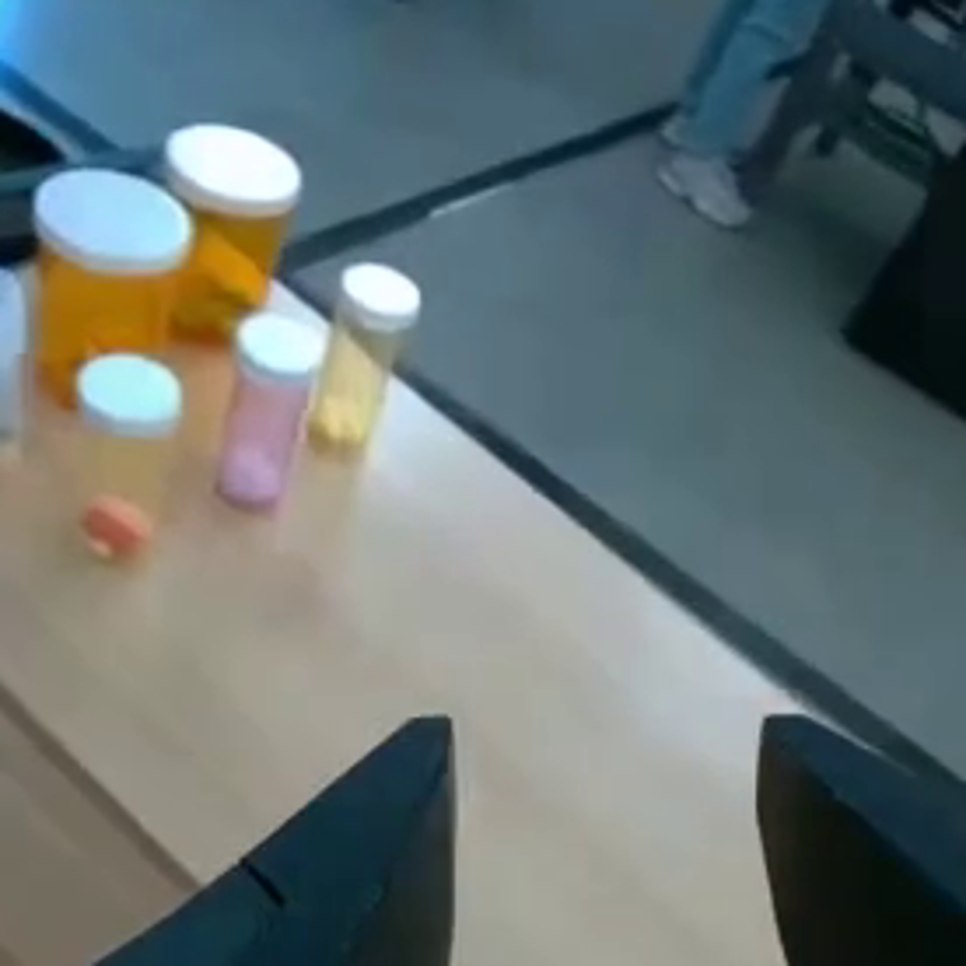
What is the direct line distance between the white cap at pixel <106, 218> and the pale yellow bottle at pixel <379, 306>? It comes to 9 centimeters.
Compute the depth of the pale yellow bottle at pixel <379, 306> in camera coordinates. Somewhere near 37 centimeters.
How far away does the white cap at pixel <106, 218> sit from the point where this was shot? The depth is 34 centimeters.
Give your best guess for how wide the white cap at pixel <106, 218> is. Around 4 centimeters across.
